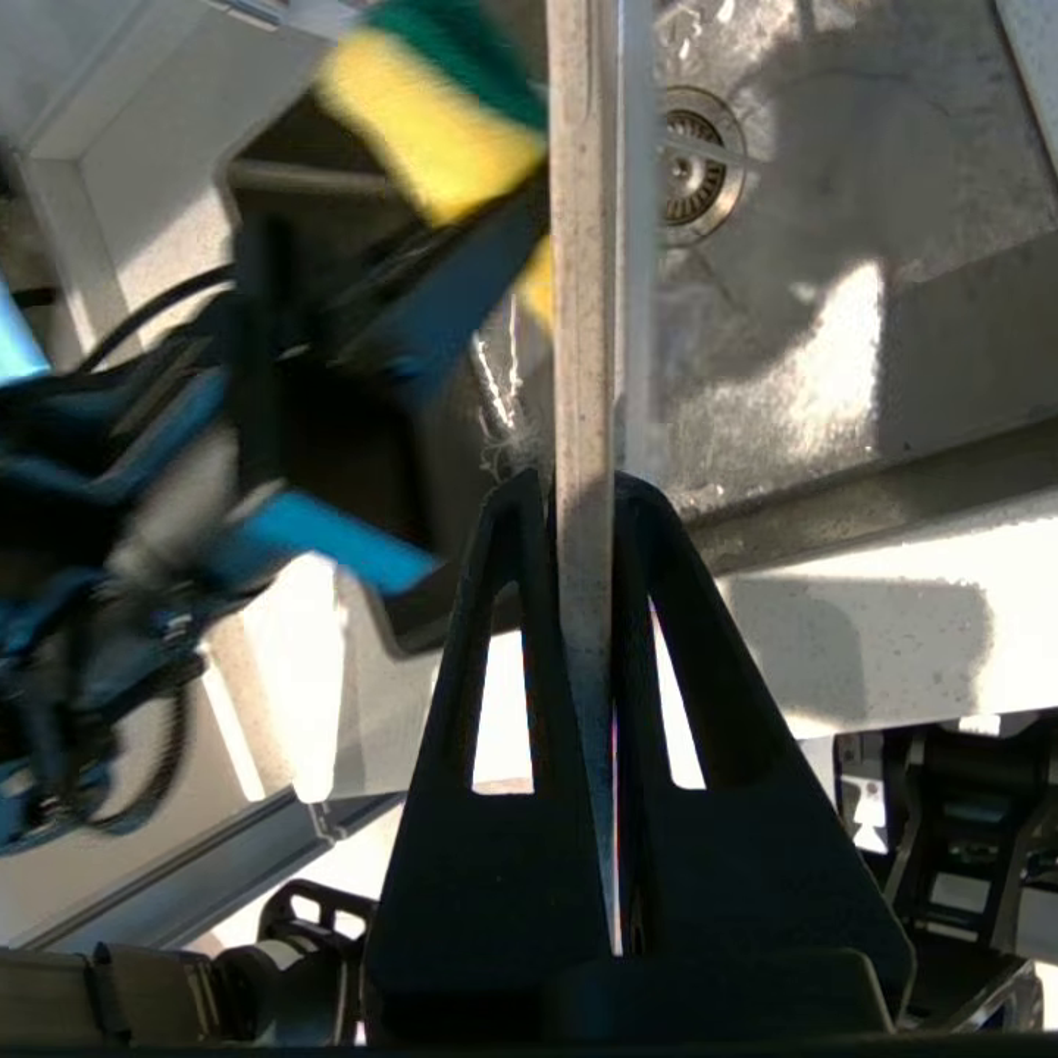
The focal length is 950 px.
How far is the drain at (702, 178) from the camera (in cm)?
66.6
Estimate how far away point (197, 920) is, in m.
0.78
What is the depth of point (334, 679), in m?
0.79
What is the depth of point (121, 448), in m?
0.26
